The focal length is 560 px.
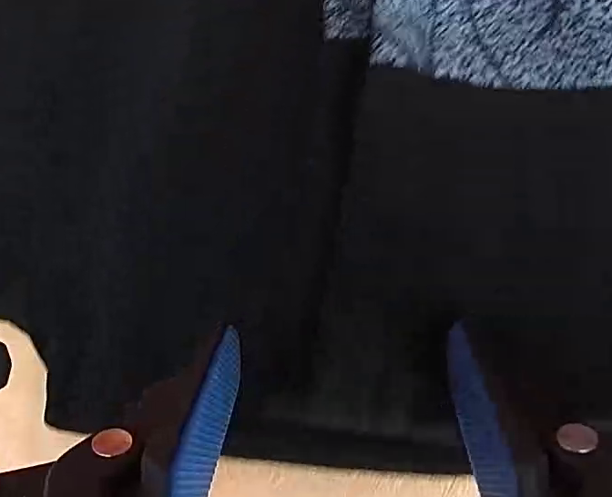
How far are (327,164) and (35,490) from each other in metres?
0.11

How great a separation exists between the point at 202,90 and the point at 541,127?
0.335ft

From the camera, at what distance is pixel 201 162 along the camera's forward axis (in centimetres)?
16.8

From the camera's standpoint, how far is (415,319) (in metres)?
0.14

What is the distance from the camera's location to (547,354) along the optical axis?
127mm

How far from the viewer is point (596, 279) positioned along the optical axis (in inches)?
4.93

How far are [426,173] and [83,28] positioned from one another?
0.17 meters

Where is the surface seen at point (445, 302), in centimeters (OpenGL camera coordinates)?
(3.5, -1.4, -13.7)

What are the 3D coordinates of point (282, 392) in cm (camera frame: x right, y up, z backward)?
(-0.7, -3.9, -14.9)

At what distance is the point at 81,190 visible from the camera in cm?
20.2

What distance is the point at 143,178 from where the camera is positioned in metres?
0.18

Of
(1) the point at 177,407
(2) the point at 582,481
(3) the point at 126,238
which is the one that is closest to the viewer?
(2) the point at 582,481

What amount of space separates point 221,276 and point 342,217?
0.04m

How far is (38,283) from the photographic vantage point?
207 mm

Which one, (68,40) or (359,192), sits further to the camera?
(68,40)

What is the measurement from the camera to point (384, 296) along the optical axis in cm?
14.3

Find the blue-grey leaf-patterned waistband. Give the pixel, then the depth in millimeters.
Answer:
(552, 5), 131 millimeters

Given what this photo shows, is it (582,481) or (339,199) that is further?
(339,199)
